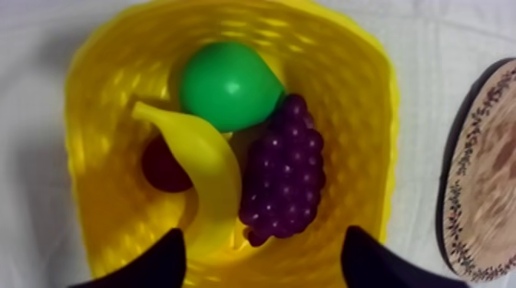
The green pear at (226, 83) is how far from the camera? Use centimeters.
19.2 cm
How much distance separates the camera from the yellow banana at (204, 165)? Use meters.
0.200 m
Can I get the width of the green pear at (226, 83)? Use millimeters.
70 mm
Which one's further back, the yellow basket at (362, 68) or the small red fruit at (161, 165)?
the small red fruit
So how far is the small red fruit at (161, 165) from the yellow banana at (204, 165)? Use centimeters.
4.2 cm
